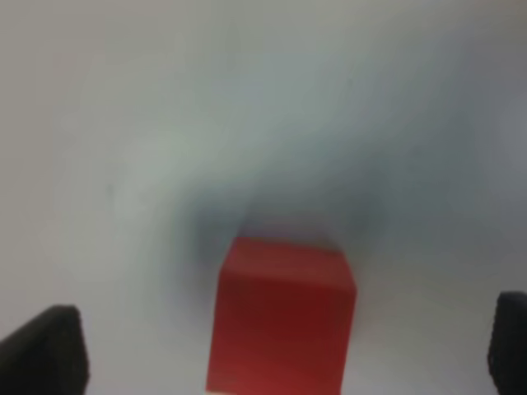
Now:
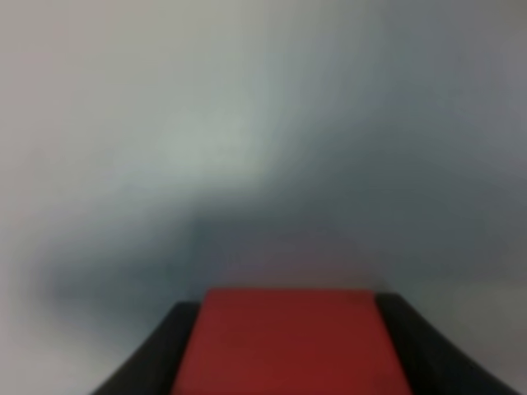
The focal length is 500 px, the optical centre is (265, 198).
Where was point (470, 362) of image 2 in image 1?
on the gripper
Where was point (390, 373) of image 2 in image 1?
on the gripper
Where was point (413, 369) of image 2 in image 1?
on the gripper
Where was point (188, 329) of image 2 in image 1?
on the gripper
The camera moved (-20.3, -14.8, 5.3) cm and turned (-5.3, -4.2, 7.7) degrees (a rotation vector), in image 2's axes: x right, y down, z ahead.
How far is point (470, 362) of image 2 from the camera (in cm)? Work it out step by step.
In image 1: it moves with the camera, so can't triangulate
Estimated depth: about 8.7 cm
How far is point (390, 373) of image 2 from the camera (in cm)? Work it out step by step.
In image 1: it moves with the camera, so can't triangulate
Estimated depth: about 9.3 cm
